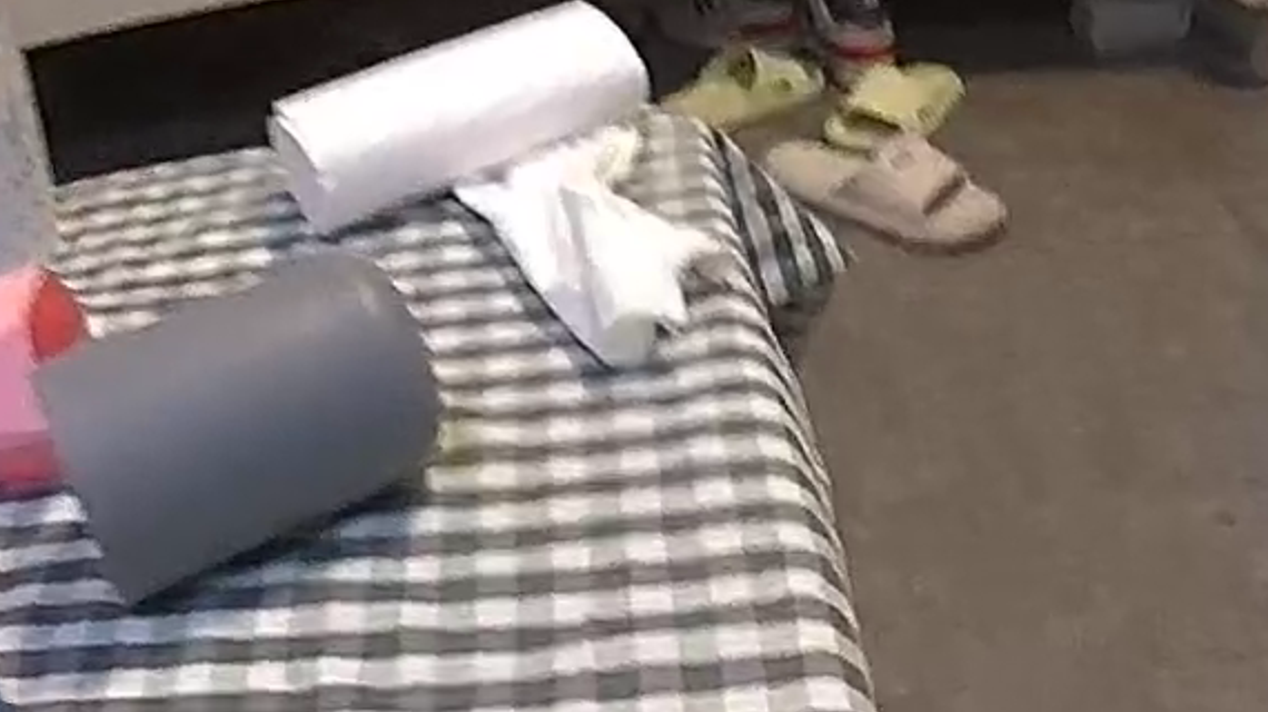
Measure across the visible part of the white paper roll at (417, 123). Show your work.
Physical size: about 14.4 cm
Endpoints: (285, 176), (629, 41)
Apparent size = sqrt((629 - 285)^2 + (176 - 41)^2) = 370 px
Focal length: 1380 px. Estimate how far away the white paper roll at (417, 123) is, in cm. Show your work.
Depth = focal length * physical size / apparent size = 1380 * 14.4 / 370 = 53.7 cm
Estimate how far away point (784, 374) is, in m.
0.432
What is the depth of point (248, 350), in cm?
34.7
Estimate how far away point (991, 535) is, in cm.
107.8
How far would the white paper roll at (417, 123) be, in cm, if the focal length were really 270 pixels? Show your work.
Depth = focal length * physical size / apparent size = 270 * 14.4 / 370 = 10.5 cm
